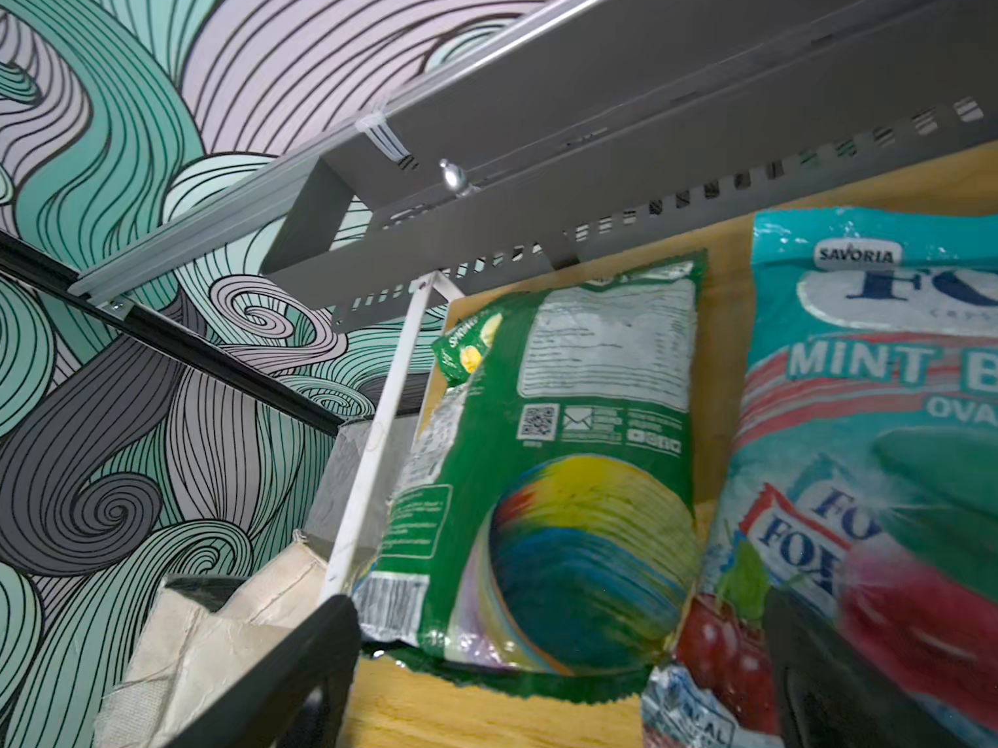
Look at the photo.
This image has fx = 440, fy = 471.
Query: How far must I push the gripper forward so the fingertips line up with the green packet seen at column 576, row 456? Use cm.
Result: 4.1 centimetres
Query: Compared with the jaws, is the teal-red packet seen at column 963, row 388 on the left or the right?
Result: right
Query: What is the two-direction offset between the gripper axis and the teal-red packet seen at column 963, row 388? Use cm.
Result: right 9.1 centimetres, then up 4.0 centimetres
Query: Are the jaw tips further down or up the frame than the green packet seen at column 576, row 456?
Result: down
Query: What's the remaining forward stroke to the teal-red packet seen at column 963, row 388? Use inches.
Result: 0.9 inches
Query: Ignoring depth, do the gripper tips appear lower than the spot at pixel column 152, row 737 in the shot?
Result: no
